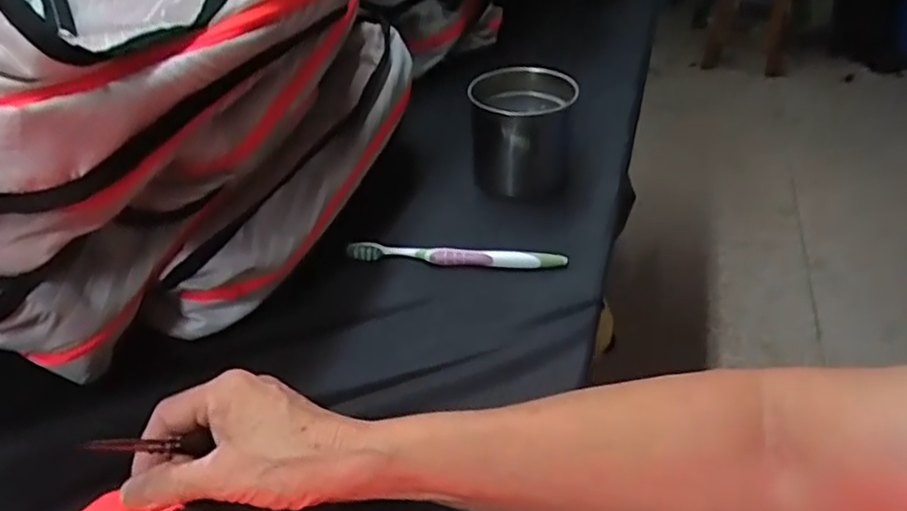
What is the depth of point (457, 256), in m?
0.541
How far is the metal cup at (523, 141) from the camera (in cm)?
63.9
